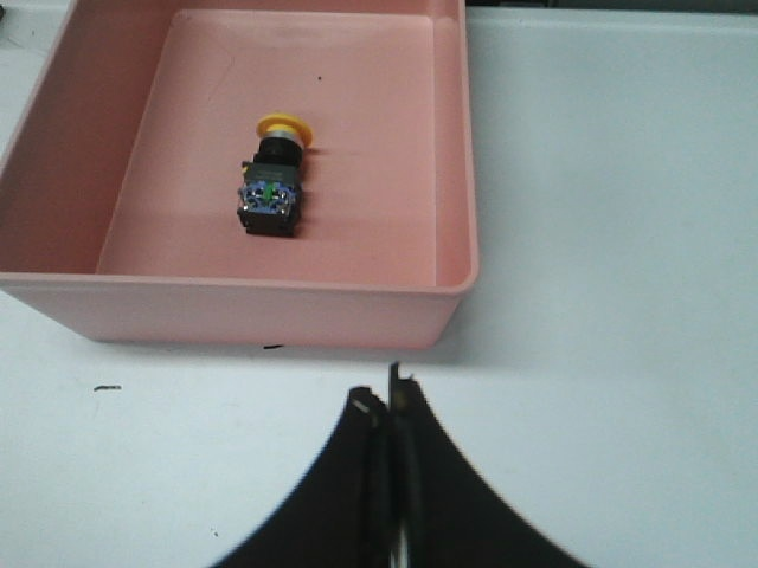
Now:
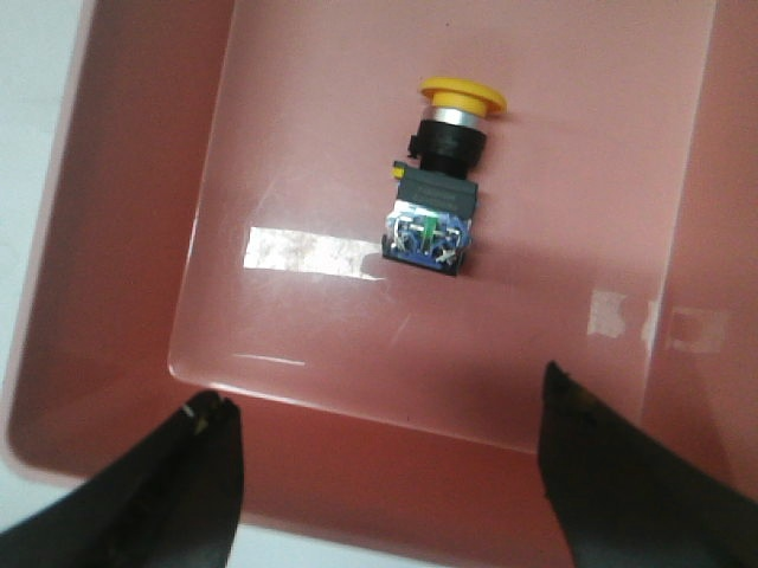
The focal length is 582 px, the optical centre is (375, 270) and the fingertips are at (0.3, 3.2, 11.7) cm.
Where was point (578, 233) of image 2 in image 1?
[375, 206]
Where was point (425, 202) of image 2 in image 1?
[263, 178]
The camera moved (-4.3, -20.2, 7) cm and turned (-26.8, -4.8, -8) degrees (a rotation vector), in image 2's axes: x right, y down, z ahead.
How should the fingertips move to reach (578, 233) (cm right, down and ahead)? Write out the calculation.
In image 1: (375, 206)
Lens distortion: small
Corrected for the turn = (375, 206) rotated by (26.8, 4.8, 8) degrees = (462, -105)
Parallax in y = -105 - 233 = -338 px
Pixels from centre = -105 - 270 = -375 px
Depth = (focal length × move down - pixels from centre × move ahead) / parallax = (582 × (-20.2) - (-375) × 7) / (-338) = (-11756.4 - (-2625)) / (-338) = -9131.4 / (-338) = 27.0 cm
Right of the camera = (x - centre x) × depth / focal length = (578 - 375) × 27.0 / 582 = 9.4 cm
Down from the camera = (y - centre y) × depth / focal length = (233 - 270) × 27.0 / 582 = -1.7 cm
Offset = (right, down, depth) - fingertips = (9.4, -1.7, 27.0) - (0.3, 3.2, 11.7) = (9.1, -4.9, 15.3) cm
Between the fingers? no
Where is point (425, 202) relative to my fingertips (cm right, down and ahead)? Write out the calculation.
In image 1: (263, 178)
Lens distortion: small
Corrected for the turn = (263, 178) rotated by (26.8, 4.8, 8) degrees = (333, -161)
Parallax in y = -161 - 202 = -363 px
Pixels from centre = -161 - 270 = -431 px
Depth = (focal length × move down - pixels from centre × move ahead) / parallax = (582 × (-20.2) - (-431) × 7) / (-363) = (-11756.4 - (-3017)) / (-363) = -8739.4 / (-363) = 24.1 cm
Right of the camera = (x - centre x) × depth / focal length = (425 - 375) × 24.1 / 582 = 2.1 cm
Down from the camera = (y - centre y) × depth / focal length = (202 - 270) × 24.1 / 582 = -2.8 cm
Offset = (right, down, depth) - fingertips = (2.1, -2.8, 24.1) - (0.3, 3.2, 11.7) = (1.8, -6.0, 12.4) cm
Between the fingers? no
